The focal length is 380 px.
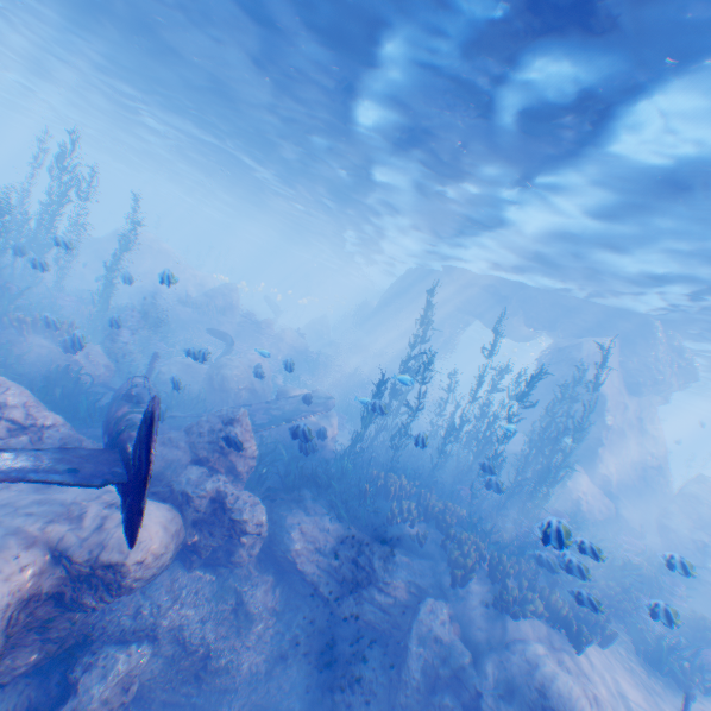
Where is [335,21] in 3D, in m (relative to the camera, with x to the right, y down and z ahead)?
(-0.52, -8.85, 10.07)

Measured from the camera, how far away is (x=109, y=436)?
7841mm

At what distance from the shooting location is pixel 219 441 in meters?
9.53

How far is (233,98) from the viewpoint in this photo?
56.5ft

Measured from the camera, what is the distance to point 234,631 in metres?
9.02

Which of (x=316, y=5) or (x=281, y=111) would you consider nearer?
(x=316, y=5)

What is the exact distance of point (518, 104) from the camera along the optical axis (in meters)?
10.1

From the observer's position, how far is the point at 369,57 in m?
10.9

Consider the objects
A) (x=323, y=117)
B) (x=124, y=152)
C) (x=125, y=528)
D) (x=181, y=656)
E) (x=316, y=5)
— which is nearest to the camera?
(x=125, y=528)

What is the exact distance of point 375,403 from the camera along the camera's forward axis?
1110 cm

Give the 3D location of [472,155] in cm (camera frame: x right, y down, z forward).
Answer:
(418, -715, 1347)

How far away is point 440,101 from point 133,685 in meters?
15.9

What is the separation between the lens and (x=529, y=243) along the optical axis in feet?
62.4

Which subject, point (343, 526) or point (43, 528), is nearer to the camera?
point (43, 528)

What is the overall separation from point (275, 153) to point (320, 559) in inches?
835

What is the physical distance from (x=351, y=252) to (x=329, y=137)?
26.9 meters

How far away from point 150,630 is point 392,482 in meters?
7.55

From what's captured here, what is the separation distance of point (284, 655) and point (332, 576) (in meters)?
2.12

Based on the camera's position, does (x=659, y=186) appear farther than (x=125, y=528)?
Yes

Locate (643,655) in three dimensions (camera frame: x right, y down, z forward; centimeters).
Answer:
(835, 869, 1089)

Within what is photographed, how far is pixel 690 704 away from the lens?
9905 millimetres

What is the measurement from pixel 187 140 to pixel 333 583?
97.2ft

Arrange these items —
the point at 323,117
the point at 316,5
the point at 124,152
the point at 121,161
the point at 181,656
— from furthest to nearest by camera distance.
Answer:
the point at 121,161, the point at 124,152, the point at 323,117, the point at 316,5, the point at 181,656
